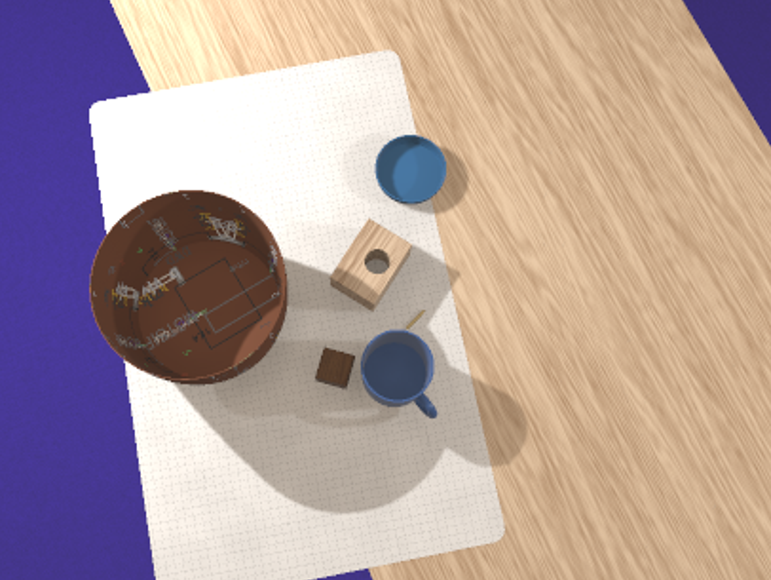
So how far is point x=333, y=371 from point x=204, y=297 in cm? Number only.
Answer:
18.8
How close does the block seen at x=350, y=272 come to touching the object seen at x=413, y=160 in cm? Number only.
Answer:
4.5
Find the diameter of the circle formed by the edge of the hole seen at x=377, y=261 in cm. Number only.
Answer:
3.1
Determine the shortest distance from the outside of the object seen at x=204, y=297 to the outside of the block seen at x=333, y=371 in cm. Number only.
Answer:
5.4
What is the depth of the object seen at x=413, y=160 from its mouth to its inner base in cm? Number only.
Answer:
1.6
